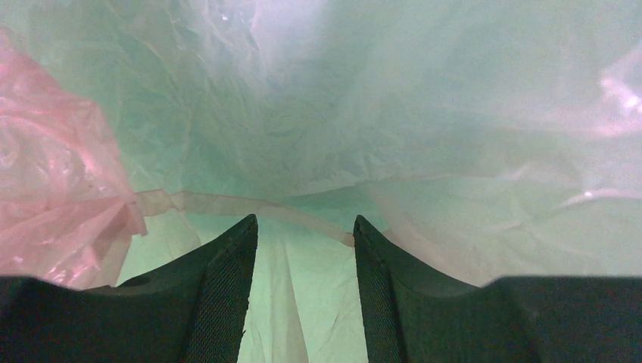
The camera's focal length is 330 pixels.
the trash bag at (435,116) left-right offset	Right 5.5 cm
